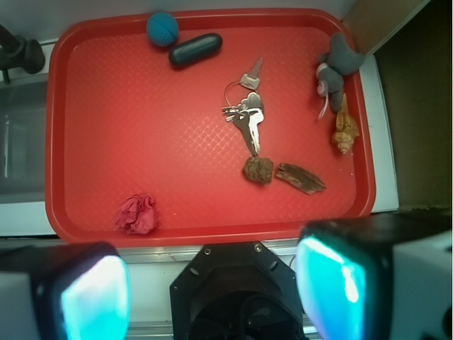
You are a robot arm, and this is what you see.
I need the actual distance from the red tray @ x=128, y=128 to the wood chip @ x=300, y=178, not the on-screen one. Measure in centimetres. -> about 23.1 centimetres
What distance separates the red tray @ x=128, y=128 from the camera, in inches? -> about 12.1 inches
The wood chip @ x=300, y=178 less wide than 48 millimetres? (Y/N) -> Y
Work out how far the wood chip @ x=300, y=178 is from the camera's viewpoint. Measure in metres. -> about 0.287 metres
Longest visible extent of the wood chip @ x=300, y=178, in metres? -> about 0.065 metres
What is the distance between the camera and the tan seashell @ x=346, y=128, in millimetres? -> about 281 millimetres
